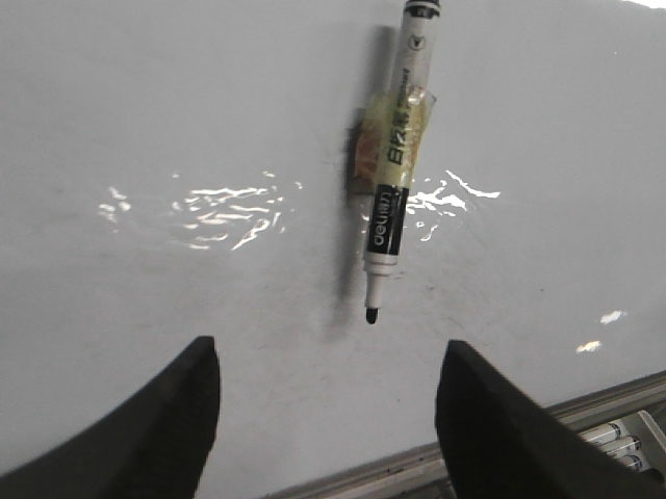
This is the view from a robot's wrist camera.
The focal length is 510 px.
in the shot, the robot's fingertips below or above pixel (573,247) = below
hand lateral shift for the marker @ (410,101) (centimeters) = right: 3.4
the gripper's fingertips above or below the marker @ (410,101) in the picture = below
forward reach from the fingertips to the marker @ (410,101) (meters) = 0.119
